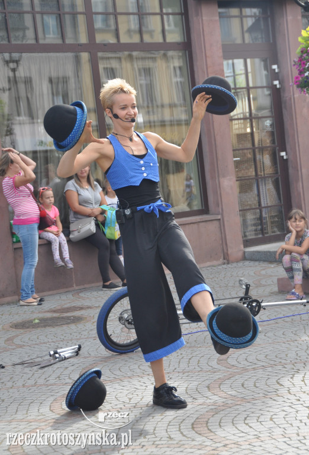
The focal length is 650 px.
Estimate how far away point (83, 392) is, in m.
3.955
